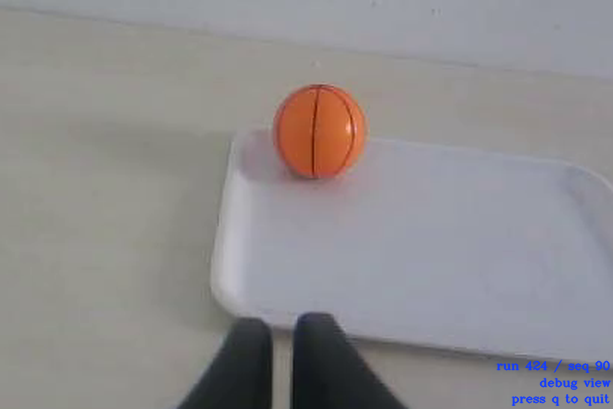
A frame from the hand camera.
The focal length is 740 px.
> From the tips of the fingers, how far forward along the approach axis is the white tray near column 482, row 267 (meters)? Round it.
0.29
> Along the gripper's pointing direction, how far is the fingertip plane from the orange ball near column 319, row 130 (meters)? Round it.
0.34
